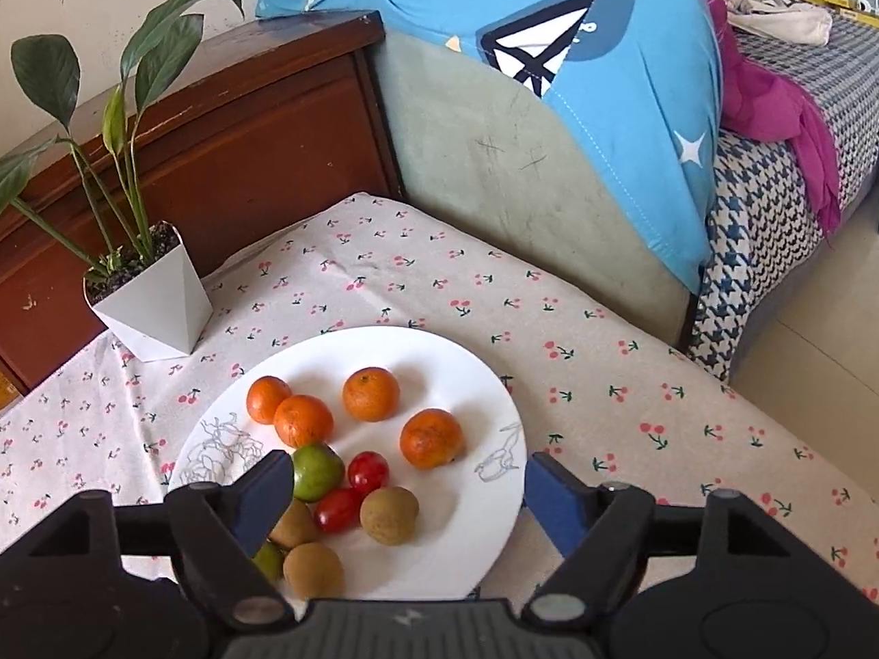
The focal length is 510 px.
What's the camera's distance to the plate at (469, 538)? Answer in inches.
8.6 in, roughly.

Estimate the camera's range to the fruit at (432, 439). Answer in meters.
The depth is 0.239 m.

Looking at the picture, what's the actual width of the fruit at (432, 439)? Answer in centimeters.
Roughly 3.1 cm.

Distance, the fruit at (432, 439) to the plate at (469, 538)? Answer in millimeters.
They're about 50 mm apart.

